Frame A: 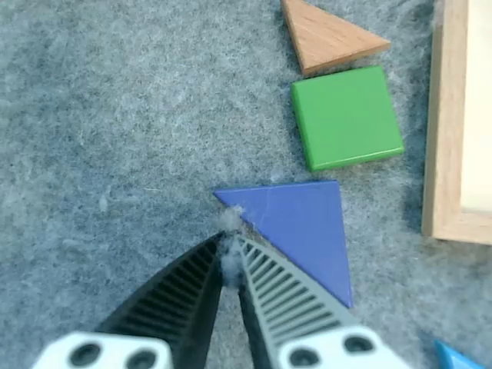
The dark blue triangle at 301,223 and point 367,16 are 0.09 m apart.
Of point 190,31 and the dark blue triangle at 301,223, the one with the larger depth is point 190,31.
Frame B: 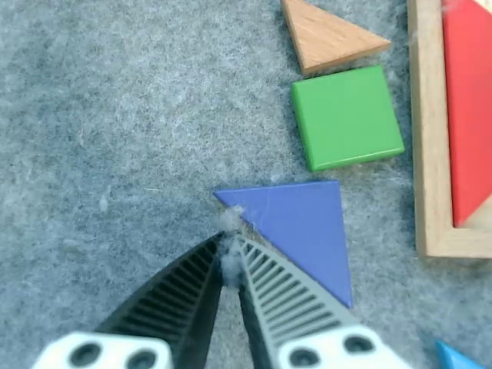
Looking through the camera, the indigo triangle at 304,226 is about 0.13 m away.
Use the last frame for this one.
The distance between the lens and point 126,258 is 0.14 m.
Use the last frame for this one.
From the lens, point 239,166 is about 0.14 m away.
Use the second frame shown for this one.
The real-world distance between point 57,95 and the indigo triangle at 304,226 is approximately 0.12 m.
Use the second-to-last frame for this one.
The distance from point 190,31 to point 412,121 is 0.10 m.
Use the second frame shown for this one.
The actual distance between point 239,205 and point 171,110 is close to 0.05 m.
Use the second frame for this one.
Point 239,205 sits 0.13 m from the camera.
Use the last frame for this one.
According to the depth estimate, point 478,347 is 0.12 m from the camera.
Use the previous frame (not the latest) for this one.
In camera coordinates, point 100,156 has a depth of 0.15 m.
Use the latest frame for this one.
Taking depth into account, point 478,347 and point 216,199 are 0.11 m apart.
